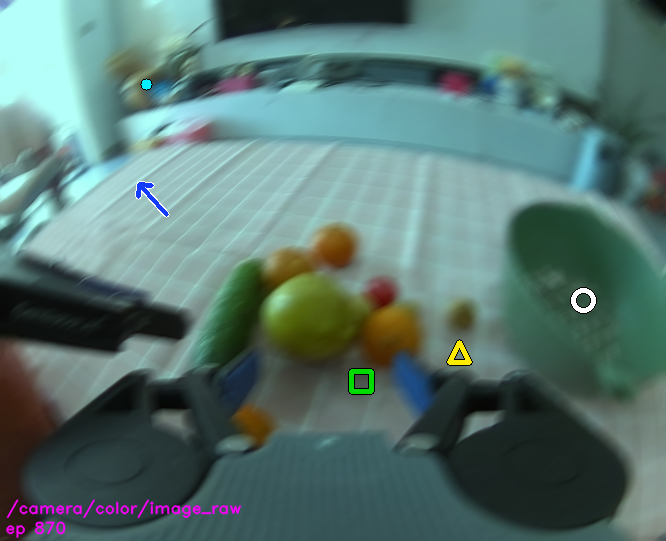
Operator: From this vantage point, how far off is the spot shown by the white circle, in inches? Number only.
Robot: 9.5
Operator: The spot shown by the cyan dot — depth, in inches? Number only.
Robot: 64.3
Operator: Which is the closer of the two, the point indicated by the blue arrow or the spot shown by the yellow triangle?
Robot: spot shown by the yellow triangle
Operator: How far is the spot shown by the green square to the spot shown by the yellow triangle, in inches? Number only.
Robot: 3.2
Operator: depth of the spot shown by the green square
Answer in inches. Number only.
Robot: 8.4
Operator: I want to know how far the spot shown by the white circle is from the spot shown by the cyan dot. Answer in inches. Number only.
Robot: 100.7
